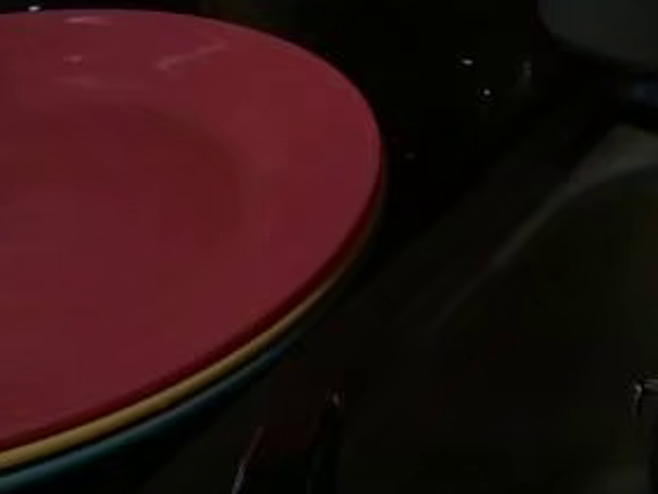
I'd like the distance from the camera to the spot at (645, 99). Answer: 0.362 m
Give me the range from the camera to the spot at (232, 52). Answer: 0.315 m
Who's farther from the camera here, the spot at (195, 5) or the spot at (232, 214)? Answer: the spot at (195, 5)
